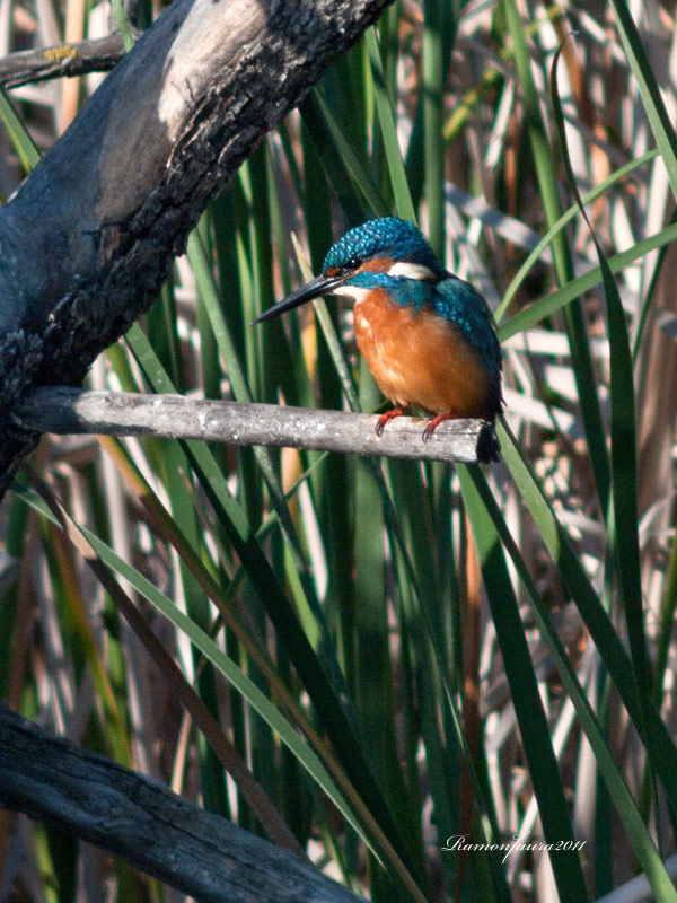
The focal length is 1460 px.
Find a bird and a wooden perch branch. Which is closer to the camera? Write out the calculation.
Bird: at (412, 323), depth ≈ 62.0 cm
Wooden perch branch: at (249, 423), depth ≈ 47.4 cm
Comparison: 47.4 < 62.0
Closer: wooden perch branch
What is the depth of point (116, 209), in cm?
53.6
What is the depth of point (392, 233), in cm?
60.7
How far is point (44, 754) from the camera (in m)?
0.56
